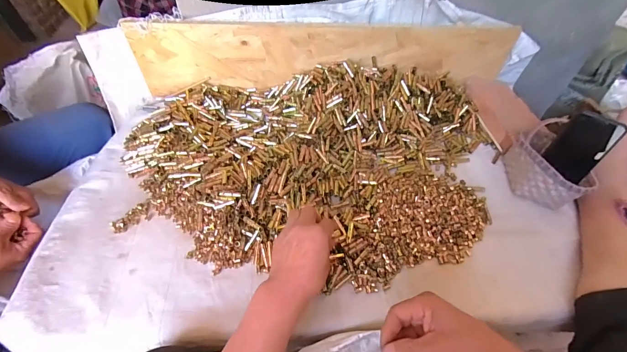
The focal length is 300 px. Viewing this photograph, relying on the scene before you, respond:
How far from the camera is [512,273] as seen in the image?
478 millimetres

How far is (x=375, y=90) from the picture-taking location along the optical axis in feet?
2.33

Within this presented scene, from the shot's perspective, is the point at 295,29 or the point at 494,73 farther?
the point at 494,73

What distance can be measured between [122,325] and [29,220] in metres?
0.31

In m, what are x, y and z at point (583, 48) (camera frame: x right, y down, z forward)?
(0.673, -0.317, 0.736)

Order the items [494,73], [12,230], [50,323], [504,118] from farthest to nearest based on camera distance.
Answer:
[494,73], [504,118], [12,230], [50,323]

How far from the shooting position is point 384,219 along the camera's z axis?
0.54 metres

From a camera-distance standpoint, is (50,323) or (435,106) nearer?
(50,323)

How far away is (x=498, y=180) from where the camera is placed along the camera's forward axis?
623 millimetres

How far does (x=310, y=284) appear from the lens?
369 mm

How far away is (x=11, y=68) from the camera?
2.785 feet

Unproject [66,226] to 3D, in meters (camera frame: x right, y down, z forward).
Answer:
(-0.442, 0.090, 0.544)

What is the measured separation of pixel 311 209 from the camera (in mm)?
459

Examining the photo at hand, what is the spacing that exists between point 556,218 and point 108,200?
2.824 feet

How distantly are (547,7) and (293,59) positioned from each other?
2.016ft

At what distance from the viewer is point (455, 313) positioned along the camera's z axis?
34.6 cm

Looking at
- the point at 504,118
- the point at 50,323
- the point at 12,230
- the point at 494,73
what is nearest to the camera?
the point at 50,323

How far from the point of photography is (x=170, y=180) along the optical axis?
611mm

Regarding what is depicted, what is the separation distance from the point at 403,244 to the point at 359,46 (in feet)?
1.51

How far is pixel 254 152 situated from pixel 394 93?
0.36 meters

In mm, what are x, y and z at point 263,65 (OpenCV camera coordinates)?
(-123, -271, 734)

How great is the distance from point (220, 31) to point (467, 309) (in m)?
0.72
